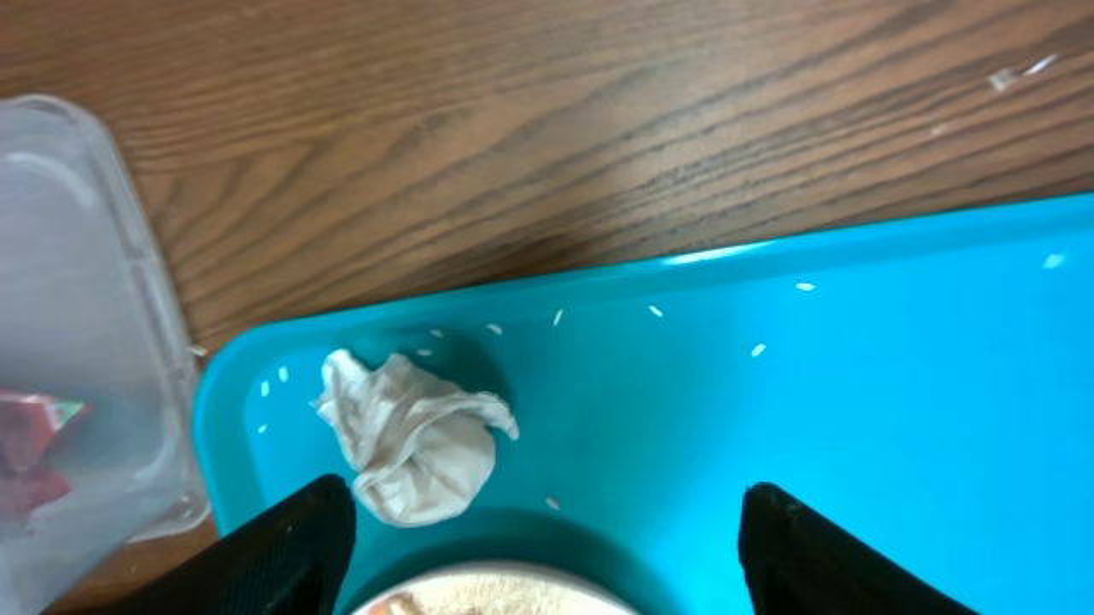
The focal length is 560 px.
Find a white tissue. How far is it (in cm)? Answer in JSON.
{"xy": [404, 417], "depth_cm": 20.2}
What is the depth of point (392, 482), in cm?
21.0
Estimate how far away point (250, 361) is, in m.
0.232
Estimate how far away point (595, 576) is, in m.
0.239
